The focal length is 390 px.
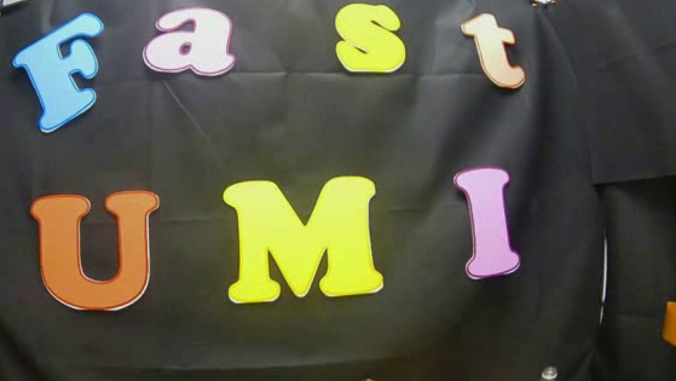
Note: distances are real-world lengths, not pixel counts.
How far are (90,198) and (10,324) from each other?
41.2cm

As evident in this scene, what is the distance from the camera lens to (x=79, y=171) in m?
0.73

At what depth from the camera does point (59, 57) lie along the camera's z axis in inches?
29.70

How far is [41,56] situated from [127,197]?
0.53 meters

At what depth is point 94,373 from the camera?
65.0 centimetres

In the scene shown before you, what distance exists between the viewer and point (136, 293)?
716 mm

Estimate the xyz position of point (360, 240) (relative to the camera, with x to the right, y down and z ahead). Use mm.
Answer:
(53, 124, 858)

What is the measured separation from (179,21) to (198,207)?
21.96 inches

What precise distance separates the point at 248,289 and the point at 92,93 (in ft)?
2.13

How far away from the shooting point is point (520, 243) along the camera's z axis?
36.50 inches

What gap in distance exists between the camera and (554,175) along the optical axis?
3.124 ft

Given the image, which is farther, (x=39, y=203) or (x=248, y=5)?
(x=248, y=5)

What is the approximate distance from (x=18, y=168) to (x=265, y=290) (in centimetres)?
68.0

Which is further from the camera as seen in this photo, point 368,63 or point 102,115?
point 368,63

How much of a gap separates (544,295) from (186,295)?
0.90 m

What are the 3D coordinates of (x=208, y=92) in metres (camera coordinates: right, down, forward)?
(-0.293, -0.266, 0.843)

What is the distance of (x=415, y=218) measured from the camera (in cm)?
89.5

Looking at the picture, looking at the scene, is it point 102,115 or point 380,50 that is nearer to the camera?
point 102,115

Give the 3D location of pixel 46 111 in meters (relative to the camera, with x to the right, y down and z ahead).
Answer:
(-0.689, -0.240, 0.727)

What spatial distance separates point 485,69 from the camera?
100.1 cm

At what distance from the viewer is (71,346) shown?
0.65m
